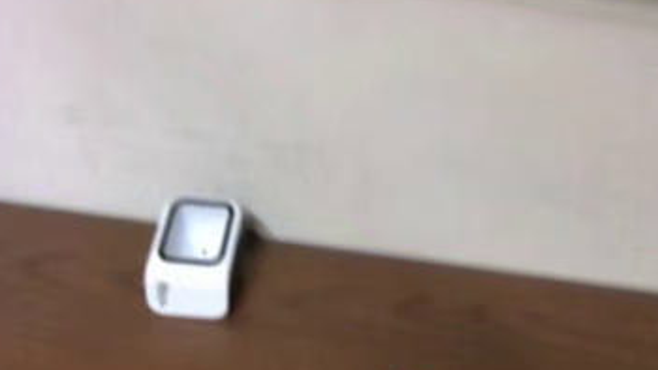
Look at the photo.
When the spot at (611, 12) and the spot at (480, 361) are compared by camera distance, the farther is the spot at (480, 361).
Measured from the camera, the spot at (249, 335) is 0.685 meters away.
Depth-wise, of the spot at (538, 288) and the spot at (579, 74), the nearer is the spot at (579, 74).
